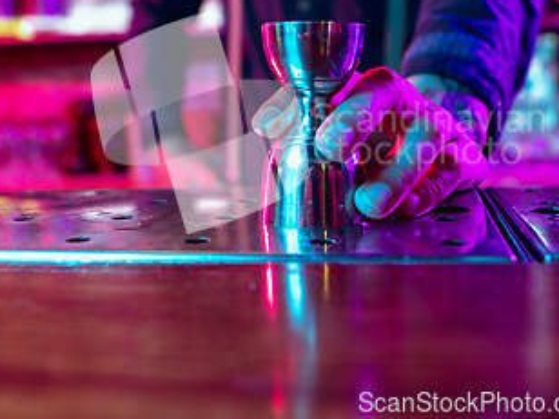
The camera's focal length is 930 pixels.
* **the metal jigger at (x=294, y=151) grasp width:** 44 mm
* **longest extent of the metal jigger at (x=294, y=151):** 110 mm
